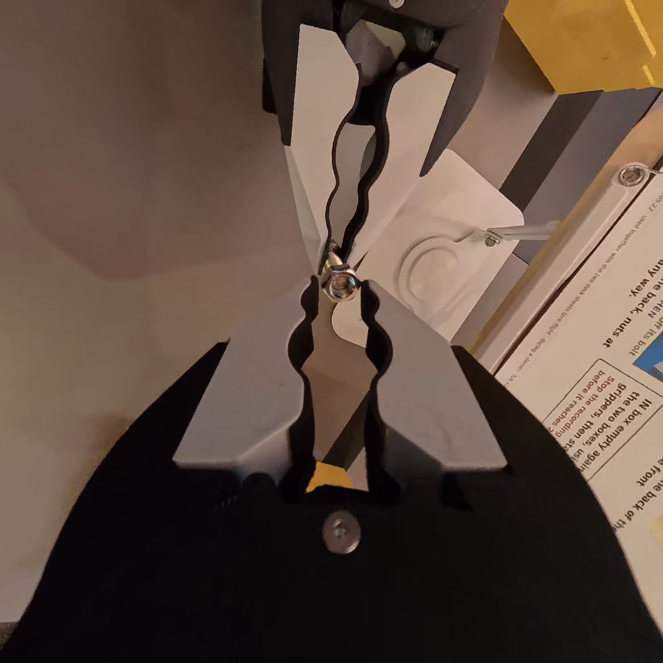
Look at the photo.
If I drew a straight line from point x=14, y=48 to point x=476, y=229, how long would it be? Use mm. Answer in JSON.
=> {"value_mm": 409}
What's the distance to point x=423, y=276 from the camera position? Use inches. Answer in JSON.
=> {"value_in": 13.9}
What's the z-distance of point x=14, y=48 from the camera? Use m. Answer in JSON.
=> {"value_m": 0.206}
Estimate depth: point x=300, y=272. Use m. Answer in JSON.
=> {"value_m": 0.326}
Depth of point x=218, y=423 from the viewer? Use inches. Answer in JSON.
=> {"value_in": 2.9}
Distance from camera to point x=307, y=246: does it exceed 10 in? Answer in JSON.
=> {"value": false}
